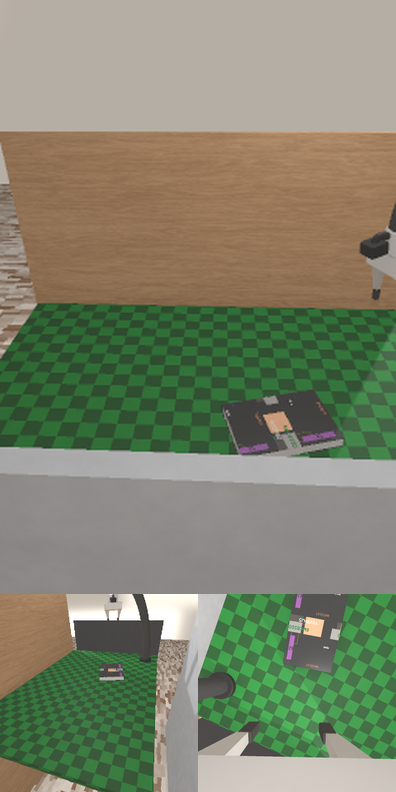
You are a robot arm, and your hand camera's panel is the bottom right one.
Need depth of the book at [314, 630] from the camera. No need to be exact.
36cm
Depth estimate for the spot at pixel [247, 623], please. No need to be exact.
39cm
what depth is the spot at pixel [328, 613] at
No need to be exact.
35cm
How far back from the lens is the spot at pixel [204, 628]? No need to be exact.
60cm
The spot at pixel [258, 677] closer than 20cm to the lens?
No
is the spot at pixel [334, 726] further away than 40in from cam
No
